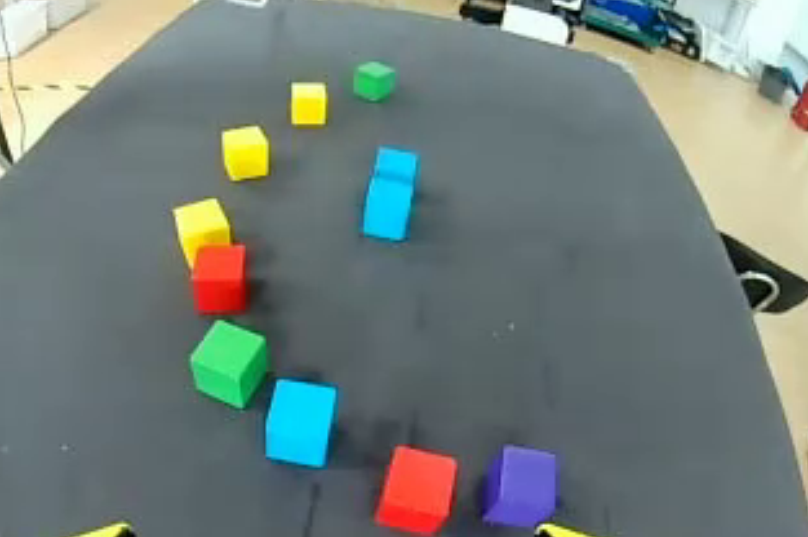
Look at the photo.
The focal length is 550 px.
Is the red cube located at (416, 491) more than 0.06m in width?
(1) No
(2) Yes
(1) No

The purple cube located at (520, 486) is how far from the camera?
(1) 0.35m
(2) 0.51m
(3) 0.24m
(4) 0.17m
(3) 0.24m

